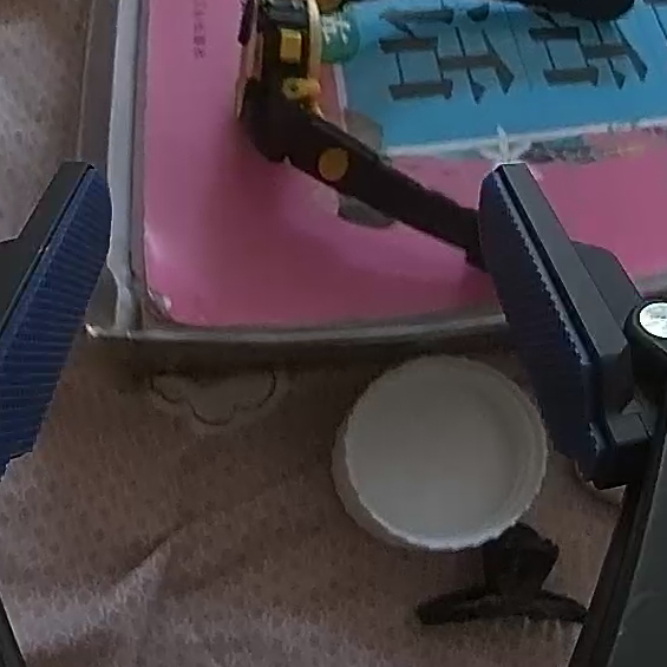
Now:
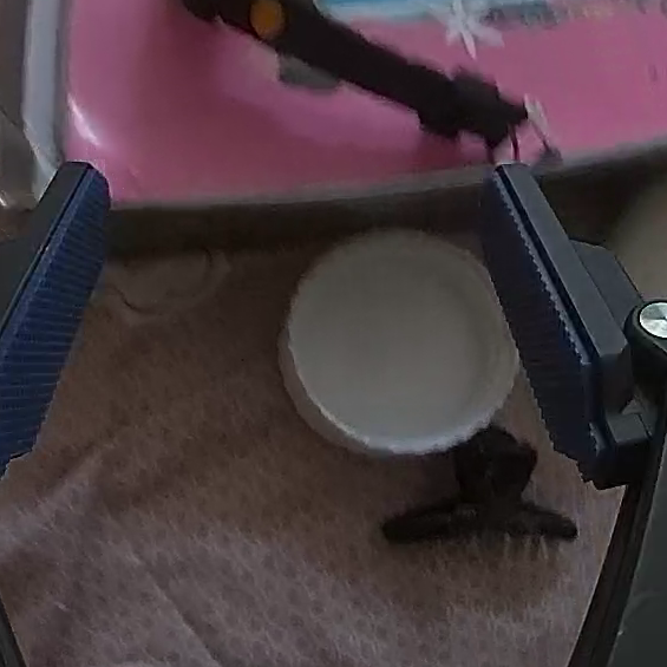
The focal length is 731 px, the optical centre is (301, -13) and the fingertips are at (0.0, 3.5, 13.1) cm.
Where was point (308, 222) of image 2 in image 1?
[363, 347]
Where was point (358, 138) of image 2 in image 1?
[409, 271]
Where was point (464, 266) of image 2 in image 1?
[500, 385]
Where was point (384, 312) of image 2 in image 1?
[428, 427]
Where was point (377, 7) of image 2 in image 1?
[429, 147]
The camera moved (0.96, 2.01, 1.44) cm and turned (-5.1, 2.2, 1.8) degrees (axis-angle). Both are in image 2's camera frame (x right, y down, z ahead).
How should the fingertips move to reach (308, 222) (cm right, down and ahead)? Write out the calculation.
Match in image 1: (363, 347)
Lens distortion: too large to triangulate
Estimated depth ≈ 14.0 cm
Right of the camera ≈ 0.1 cm
Down from the camera ≈ 4.7 cm
From the fingertips = (right, down, depth) − fingertips = (0.1, 4.7, 14.0) − (0.0, 3.5, 13.1) = (0.1, 1.2, 0.9) cm
Between the fingers? maybe
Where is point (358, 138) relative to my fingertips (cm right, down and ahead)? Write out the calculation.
Match in image 1: (409, 271)
Lens distortion: too large to triangulate
Estimated depth ≈ 16.9 cm
Right of the camera = (x − centre x) × depth / focal length = (358 − 301) × 16.9 / 731 = 1.3 cm
Down from the camera = (y − centre y) × depth / focal length = (138 − (-13)) × 16.9 / 731 = 3.5 cm
From the fingertips = (right, down, depth) − fingertips = (1.3, 3.5, 16.9) − (0.0, 3.5, 13.1) = (1.3, 0.0, 3.8) cm
Between the fingers? no
